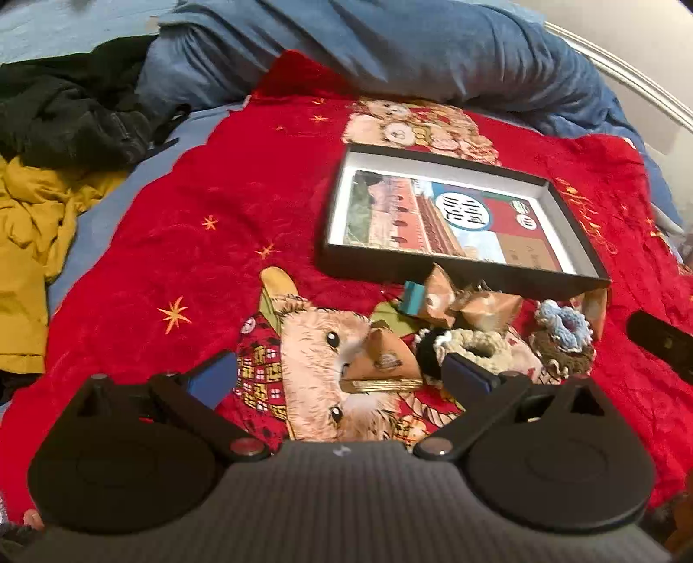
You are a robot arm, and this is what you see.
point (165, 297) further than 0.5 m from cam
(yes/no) No
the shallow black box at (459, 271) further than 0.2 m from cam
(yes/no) Yes
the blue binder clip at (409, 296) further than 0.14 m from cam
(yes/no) Yes
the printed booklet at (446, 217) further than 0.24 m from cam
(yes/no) Yes
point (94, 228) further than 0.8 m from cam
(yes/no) No
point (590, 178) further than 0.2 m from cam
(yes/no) Yes
